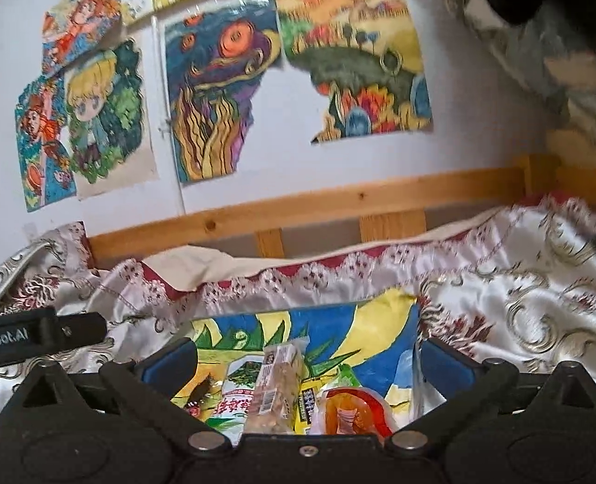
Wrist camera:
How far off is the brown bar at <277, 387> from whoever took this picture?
Around 0.319 m.

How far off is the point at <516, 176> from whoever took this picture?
Around 0.539 m.

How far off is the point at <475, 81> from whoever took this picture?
Around 0.565 m.

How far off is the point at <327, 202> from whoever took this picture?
Around 0.608 m.

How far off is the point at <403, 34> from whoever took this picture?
Around 0.568 m.

